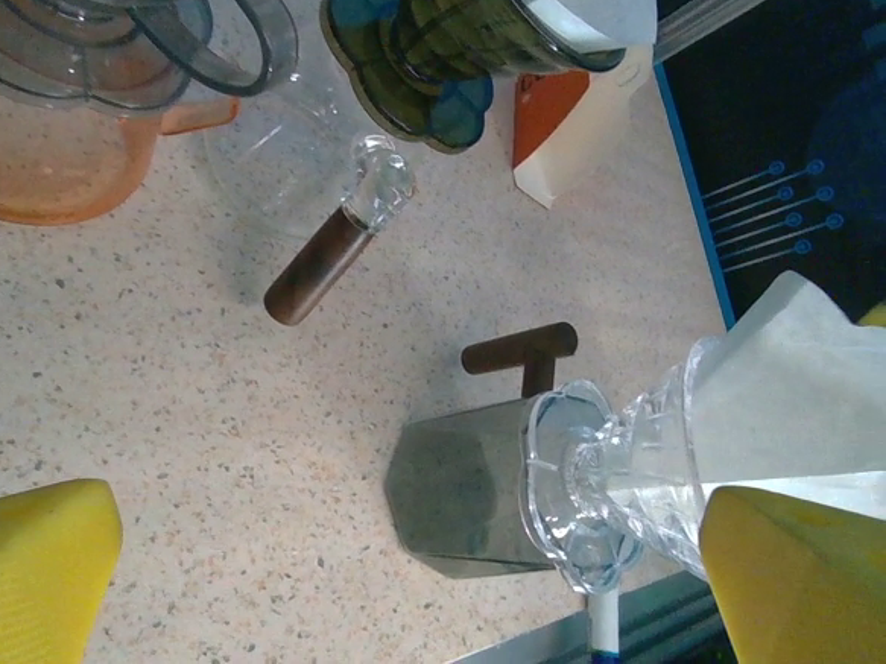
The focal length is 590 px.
How far away along the pointing direction is the dark server at pixel <459, 490> from the gripper fingertips? A rough figure will do.
=> 15 cm.
Is the dark server at pixel <459, 490> positioned to the left or right of the gripper in this frame?
=> Right.
